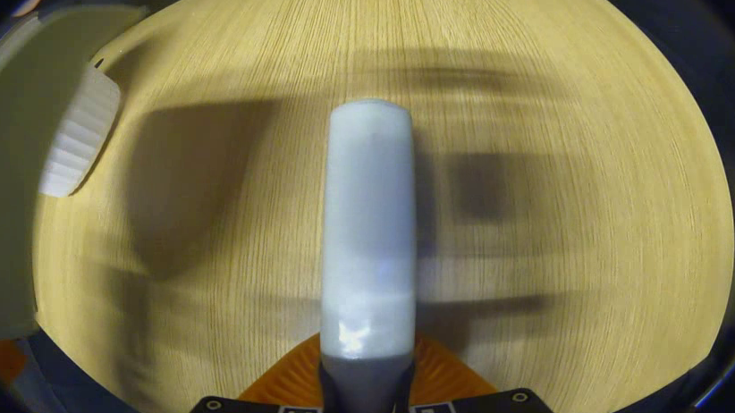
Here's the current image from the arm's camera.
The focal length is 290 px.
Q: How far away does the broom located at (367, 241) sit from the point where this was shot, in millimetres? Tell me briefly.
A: I'd say 102 millimeters.
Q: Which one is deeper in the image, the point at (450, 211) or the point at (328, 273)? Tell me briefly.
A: Farther: the point at (450, 211)
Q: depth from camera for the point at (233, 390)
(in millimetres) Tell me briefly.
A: Estimated at 143 millimeters.
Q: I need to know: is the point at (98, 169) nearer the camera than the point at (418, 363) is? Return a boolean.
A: false
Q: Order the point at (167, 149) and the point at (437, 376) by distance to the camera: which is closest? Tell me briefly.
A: It's the point at (437, 376).
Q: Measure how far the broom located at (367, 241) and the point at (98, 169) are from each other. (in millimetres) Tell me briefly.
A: Best guess: 315 millimeters.
